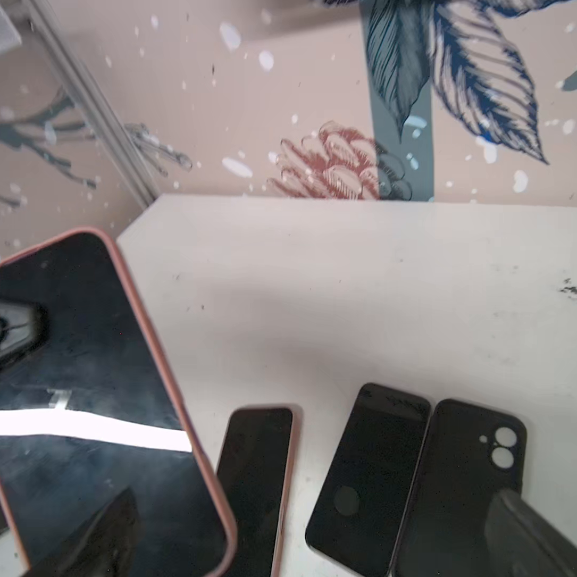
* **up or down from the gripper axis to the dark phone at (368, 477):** down
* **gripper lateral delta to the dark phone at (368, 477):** right by 0.05 m
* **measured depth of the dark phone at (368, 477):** 0.31 m
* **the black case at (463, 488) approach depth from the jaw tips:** 0.13 m
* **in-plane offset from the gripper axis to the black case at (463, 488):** right by 0.12 m / down by 0.17 m
